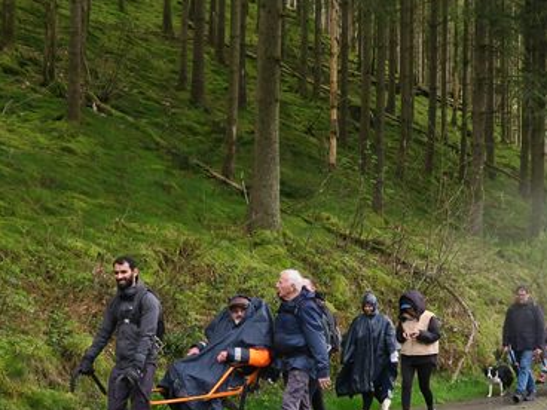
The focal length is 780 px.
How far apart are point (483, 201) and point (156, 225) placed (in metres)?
11.7

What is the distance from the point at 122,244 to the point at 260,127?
168 inches

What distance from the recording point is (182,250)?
14475mm

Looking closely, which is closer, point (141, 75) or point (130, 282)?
point (130, 282)

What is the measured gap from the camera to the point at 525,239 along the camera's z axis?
24.6m

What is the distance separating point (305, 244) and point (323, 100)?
15033 millimetres

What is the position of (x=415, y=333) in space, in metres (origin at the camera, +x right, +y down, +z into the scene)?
(2.09, 1.89, 11.21)

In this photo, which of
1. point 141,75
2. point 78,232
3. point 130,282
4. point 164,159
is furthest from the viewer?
point 141,75

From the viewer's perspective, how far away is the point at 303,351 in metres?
8.82

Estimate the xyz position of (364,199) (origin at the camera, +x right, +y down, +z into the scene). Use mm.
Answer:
(2399, -131, 20329)

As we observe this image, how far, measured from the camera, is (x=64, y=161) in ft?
58.3

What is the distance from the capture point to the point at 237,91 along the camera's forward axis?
20.2 metres

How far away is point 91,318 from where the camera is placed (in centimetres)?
1164

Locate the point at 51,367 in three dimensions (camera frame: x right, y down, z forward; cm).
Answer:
(-281, 210, 1023)

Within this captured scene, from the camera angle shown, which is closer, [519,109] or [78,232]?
[78,232]

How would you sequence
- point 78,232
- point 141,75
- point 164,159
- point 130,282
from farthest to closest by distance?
point 141,75 > point 164,159 > point 78,232 > point 130,282

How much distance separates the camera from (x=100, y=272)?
12793 mm

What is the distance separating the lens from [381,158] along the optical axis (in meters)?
21.5

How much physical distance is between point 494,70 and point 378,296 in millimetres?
13562

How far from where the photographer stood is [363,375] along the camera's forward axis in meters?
11.3

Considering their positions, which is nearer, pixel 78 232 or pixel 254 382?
pixel 254 382

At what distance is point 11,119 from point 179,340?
9637mm

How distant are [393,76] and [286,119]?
221 inches
